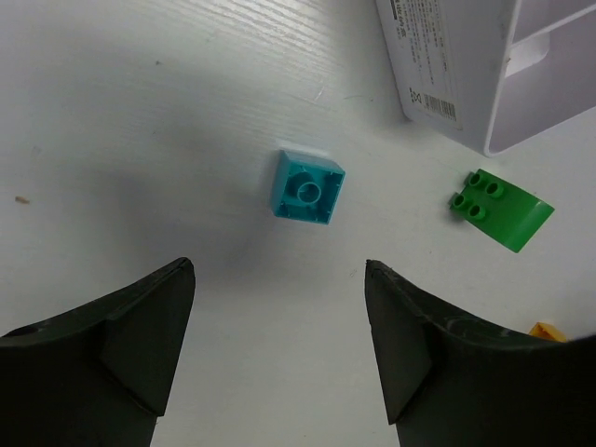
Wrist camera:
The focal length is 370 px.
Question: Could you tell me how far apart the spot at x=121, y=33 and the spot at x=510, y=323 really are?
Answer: 35.0 centimetres

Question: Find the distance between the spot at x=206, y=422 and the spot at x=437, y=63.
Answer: 29.7 centimetres

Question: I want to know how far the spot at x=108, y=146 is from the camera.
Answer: 18.5 centimetres

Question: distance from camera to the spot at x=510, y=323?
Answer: 31.2 centimetres

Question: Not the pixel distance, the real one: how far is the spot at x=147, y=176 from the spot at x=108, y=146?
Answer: 2.4 centimetres

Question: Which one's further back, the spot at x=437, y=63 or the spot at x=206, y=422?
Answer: the spot at x=206, y=422

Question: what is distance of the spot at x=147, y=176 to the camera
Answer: 19.6 centimetres

